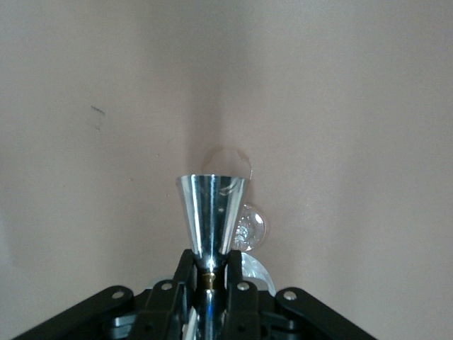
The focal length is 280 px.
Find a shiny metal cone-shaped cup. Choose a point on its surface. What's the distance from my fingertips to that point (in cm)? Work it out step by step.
Where the fingertips would meet: at (211, 276), depth ≈ 16.4 cm
Shiny metal cone-shaped cup: at (213, 197), depth ≈ 13.4 cm
Forward = object depth - fingertip depth = 13.4 - 16.4 = -3.0 cm
Right of the fingertips ≈ 0.3 cm
Down from the fingertips ≈ -5.0 cm
Total distance = √(forward² + right² + down²) = √((-3.0)² + 0.3² + (-5.0)²) = 5.8 cm
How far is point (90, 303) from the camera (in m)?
0.105
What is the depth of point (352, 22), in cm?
28.9
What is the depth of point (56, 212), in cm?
39.0
